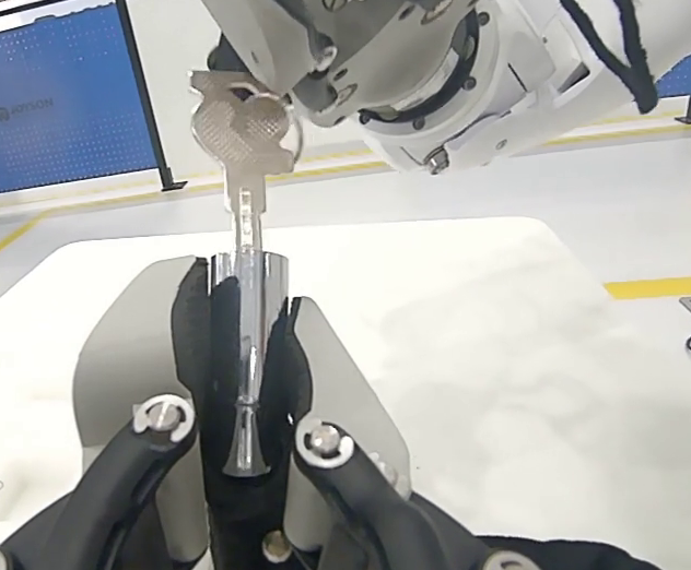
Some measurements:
Input: Camera-to-silver key at (x=244, y=146) range? Reply in plain English.
Output: Roughly 13.2 centimetres from the viewpoint.
Input: Does the lock at (x=244, y=365) lie beyond 20 centimetres of the camera? Answer yes or no.
Output: no
Input: What's the depth to the spot at (x=149, y=42)? Reply in plain English.
Output: 278.1 centimetres.
Input: Tell me the distance from the camera to the spot at (x=511, y=505). Reply in plain English.
Output: 27.9 centimetres from the camera.
Input: Checking: how far is the spot at (x=511, y=505) from the lock at (x=244, y=365)? Reply in plain English.
Output: About 22.2 centimetres.
Input: Which of these is closer to the viewer: the spot at (x=311, y=249) or the spot at (x=147, y=149)? Reply in plain English.
Output: The spot at (x=311, y=249) sits closer.
